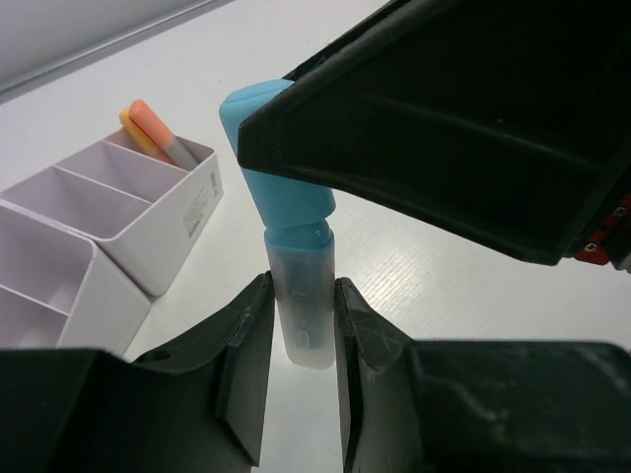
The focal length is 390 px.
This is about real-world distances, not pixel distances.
distance the spot at pixel column 245, row 214 and the spot at pixel column 468, row 128 0.364 m
Kindly provide the distance between the spot at pixel column 589, row 334 and the spot at pixel column 462, row 255. 0.151 m
camera to the spot at pixel column 589, row 334 distance pls 0.401 m
What's the depth to the spot at pixel column 468, row 128? 0.082 m
Depth check: which is nearer the camera, the spot at pixel column 462, row 255 or the spot at pixel column 533, row 101? The spot at pixel column 533, row 101
What is the distance between the spot at pixel column 21, row 196 and the spot at pixel column 252, row 33, measured point to point? 0.403 m
From the camera, how far is the spot at pixel column 252, row 33? 0.556 m
